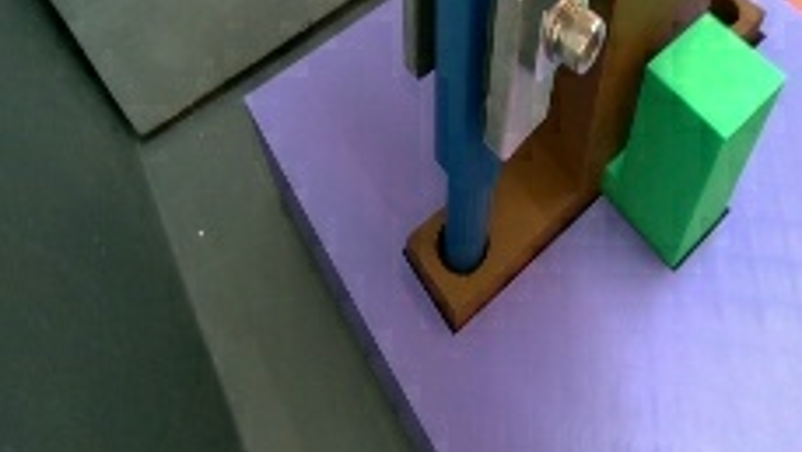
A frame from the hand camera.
gripper aperture needed for the green block at (x=705, y=103)? Use metres. Answer in JSON.
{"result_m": 0.038}
